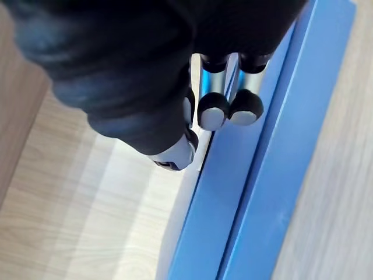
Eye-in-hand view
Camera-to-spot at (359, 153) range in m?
Its depth is about 0.132m.
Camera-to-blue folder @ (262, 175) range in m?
Its depth is about 0.129m.
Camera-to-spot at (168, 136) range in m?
Its depth is about 0.074m.
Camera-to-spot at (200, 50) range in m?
Its depth is about 0.079m.
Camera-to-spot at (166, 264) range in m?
Its depth is about 0.148m.
